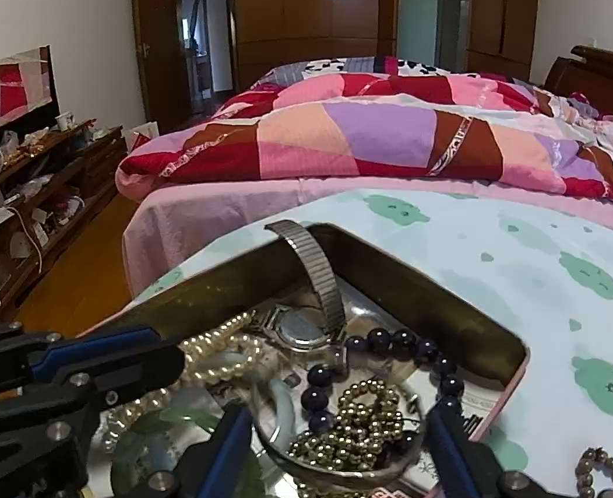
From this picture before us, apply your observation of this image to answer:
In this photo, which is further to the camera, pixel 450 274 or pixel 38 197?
pixel 38 197

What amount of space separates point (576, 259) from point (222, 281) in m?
0.296

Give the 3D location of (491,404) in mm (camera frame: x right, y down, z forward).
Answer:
(91, 73, 145)

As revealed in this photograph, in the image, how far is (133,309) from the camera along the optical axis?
6.20 inches

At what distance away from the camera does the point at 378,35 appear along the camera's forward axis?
8.819 ft

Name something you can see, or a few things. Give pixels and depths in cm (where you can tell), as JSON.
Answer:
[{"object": "patchwork quilt", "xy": [374, 138], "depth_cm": 75.5}, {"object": "cluttered low cabinet", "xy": [13, 202]}, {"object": "small glass dish", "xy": [345, 478]}, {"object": "metal tin", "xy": [404, 266], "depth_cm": 18.9}, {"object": "brown bead bracelet", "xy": [608, 476]}, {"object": "gold bead bracelet", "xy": [357, 424]}]

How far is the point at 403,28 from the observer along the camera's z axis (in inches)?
124.63

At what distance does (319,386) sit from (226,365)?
51 mm

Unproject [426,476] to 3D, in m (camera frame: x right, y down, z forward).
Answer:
(0.052, 0.097, 0.125)

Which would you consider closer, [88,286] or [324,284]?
[324,284]

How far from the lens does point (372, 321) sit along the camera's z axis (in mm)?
209

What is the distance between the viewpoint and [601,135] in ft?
2.997

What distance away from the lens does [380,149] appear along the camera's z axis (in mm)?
753

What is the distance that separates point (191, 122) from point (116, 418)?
3.970 metres

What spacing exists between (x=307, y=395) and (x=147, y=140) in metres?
3.044

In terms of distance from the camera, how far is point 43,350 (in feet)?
0.367

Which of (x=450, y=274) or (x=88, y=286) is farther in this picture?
(x=88, y=286)

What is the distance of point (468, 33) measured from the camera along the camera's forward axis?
2.466 meters
